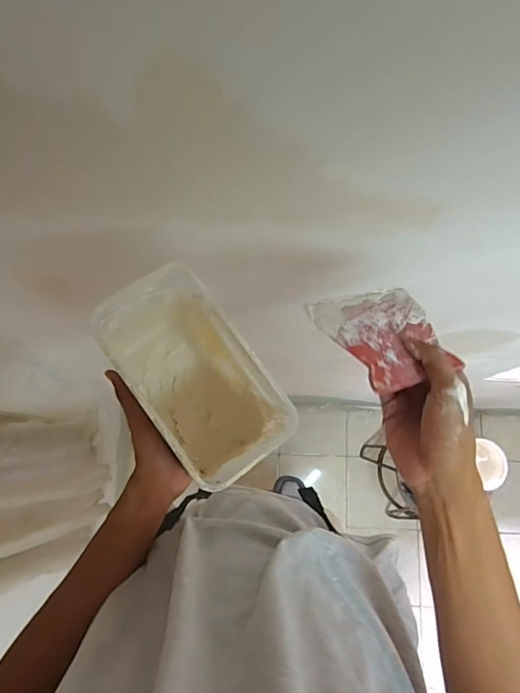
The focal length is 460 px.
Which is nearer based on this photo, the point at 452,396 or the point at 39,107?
the point at 452,396

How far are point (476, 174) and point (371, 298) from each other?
605 mm

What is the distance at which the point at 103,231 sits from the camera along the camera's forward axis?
1024 mm

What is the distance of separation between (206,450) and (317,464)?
63.83 inches

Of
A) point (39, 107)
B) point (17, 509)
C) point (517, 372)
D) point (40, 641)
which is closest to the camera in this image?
point (40, 641)

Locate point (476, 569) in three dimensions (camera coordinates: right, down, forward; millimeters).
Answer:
(166, 172, 349)

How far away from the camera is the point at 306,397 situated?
2.100 meters

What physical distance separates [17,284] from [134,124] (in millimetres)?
406

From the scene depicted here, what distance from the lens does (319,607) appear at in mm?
368

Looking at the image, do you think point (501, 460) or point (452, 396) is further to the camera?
point (501, 460)

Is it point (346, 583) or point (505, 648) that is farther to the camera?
point (346, 583)

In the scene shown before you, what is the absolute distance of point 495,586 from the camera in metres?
0.348

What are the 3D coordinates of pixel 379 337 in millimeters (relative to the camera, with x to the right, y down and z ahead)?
(105, -8, 404)

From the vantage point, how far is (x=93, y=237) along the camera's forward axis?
101.9 cm

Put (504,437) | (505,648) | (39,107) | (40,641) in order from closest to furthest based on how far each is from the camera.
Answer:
1. (505,648)
2. (40,641)
3. (39,107)
4. (504,437)

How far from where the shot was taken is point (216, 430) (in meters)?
0.521

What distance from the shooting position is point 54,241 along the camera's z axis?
947 millimetres

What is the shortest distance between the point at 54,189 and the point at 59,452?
749 mm

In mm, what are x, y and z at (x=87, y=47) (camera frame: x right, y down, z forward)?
(-306, -530, 817)

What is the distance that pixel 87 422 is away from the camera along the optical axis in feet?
5.258

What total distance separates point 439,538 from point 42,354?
1095 mm

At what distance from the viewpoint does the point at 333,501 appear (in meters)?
1.983

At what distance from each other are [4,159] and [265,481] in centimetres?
154.8
